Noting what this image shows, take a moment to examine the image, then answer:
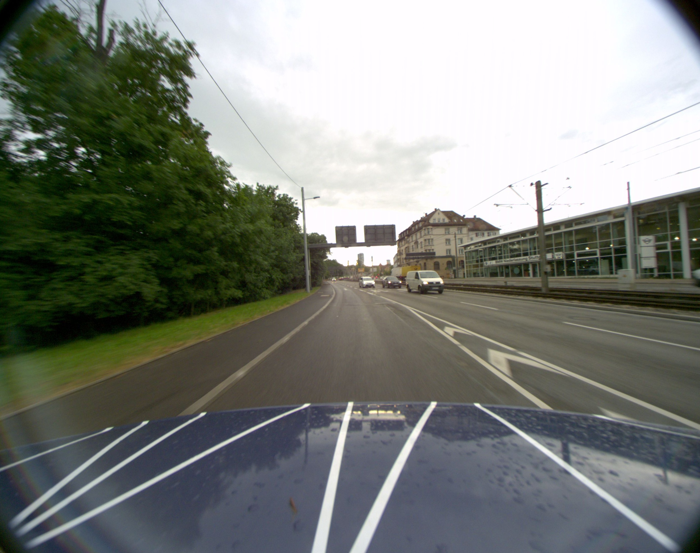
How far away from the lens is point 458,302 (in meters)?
13.6

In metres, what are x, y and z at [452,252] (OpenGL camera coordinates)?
(31.13, 8.24, -75.41)

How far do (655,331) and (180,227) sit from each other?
16195mm

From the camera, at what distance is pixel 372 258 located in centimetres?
7448

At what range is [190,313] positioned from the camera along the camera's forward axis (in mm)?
15649

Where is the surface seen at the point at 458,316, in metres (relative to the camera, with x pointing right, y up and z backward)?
(4.10, -1.41, -9.42)

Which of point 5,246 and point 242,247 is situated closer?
point 5,246

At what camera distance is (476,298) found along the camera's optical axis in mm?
15403

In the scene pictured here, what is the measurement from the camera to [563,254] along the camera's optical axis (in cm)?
3514

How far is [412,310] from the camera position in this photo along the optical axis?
11.1m

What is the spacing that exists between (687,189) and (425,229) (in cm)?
5251

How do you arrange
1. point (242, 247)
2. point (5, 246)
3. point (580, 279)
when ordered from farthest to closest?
point (580, 279)
point (242, 247)
point (5, 246)

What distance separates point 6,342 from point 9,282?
1946 millimetres

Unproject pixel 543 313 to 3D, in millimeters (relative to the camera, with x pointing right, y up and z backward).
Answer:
(7351, -1314, -9423)

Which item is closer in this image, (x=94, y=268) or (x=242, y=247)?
(x=94, y=268)

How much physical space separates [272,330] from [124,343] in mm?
4453

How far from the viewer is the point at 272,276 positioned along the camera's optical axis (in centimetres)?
2116

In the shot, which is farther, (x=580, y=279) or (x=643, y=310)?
(x=580, y=279)

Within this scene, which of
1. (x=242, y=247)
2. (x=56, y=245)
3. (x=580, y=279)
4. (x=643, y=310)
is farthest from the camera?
(x=580, y=279)

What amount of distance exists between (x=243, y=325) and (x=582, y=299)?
1619cm

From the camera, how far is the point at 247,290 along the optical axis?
19864 millimetres

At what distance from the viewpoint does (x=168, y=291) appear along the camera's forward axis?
37.5 ft

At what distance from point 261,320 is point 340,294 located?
14.4m
